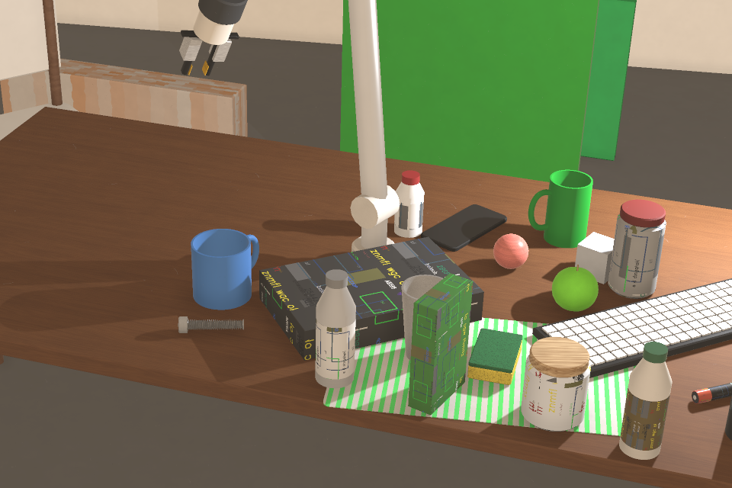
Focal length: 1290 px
Compute the depth of the cube at <595, 255> in camera coordinates.
1) 1.29 m
2) 3.24 m
3) 0.82 m
4) 2.05 m
4
Which is closest to the camera between the jar at <556, 383> and the ball at <511, 251>?
1) the jar
2) the ball
1
How far is it from the sponge at <495, 356> over to the cube at <595, 255>?
1) 0.32 m
2) 0.18 m
1
For the surface at <714, 118> and the sponge at <495, 356>, whose distance to the camera is larger?
1) the surface at <714, 118>
2) the sponge at <495, 356>
1
depth from camera for the surface at <13, 45>
1) 3.26 m
2) 1.80 m
3) 10.71 m
4) 5.90 m
1
The surface at <559, 298> vs the surface at <174, 396>, which is nearer the lens?
1) the surface at <559, 298>
2) the surface at <174, 396>
1
